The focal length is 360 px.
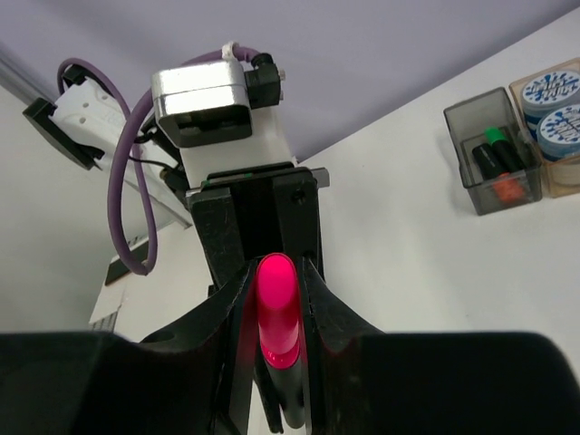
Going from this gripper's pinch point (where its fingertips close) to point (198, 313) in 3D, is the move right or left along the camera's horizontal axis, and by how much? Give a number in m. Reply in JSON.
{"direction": "left", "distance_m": 0.018}

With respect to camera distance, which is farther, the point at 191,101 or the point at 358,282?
the point at 358,282

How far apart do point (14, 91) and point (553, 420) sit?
2.593 feet

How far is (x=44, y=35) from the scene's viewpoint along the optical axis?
0.57 meters

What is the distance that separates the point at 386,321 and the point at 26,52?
703mm

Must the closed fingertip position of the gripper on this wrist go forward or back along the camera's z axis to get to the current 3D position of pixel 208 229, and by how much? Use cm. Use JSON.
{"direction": "forward", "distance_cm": 3.4}

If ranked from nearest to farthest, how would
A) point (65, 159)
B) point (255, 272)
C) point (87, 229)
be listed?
1. point (255, 272)
2. point (65, 159)
3. point (87, 229)

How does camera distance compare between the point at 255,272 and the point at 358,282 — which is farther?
the point at 358,282

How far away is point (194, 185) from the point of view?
0.20 meters

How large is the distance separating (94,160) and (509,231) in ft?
1.73

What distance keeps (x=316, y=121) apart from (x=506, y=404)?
72.4cm

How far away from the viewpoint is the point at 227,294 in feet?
0.34

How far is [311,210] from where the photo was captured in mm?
187

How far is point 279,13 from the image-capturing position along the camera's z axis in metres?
0.58

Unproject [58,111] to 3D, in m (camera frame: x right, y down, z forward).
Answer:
(-0.256, -0.120, 0.390)

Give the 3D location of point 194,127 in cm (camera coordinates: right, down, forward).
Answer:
(-4.6, -4.4, 17.0)

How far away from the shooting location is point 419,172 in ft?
1.83

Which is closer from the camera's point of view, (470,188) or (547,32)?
(470,188)

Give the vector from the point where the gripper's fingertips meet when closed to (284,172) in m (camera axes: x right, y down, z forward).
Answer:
(0.001, -0.044, 0.039)

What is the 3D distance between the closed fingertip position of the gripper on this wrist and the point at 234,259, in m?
0.05

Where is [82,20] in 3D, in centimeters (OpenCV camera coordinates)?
(-32.9, -31.5, 55.8)

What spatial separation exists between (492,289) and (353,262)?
0.19 meters

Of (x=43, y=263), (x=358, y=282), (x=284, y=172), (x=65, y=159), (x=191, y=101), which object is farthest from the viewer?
(x=43, y=263)

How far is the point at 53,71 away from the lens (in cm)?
61.4

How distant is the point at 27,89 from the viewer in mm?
606

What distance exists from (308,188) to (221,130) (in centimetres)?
5.2

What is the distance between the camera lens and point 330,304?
0.09 meters
